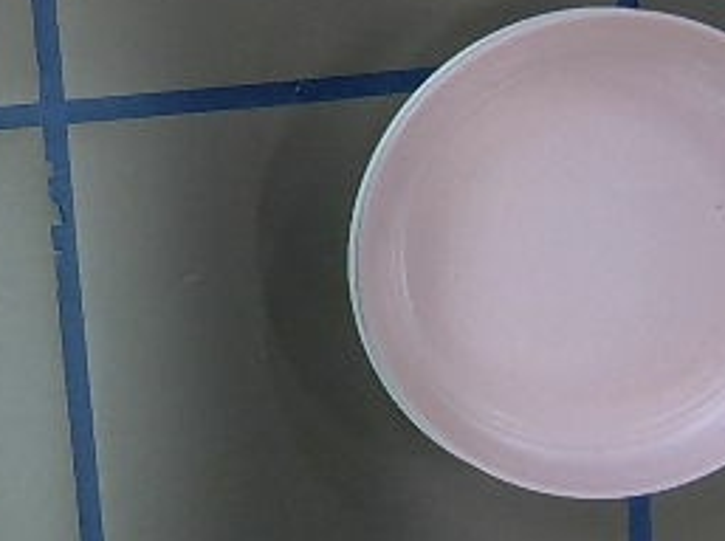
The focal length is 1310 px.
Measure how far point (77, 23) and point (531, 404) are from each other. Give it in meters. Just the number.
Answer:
0.25
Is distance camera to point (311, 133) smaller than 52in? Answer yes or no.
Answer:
Yes
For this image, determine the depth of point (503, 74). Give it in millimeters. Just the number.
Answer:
538
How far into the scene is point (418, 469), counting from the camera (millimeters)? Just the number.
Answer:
584
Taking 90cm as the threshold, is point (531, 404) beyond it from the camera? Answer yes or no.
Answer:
No
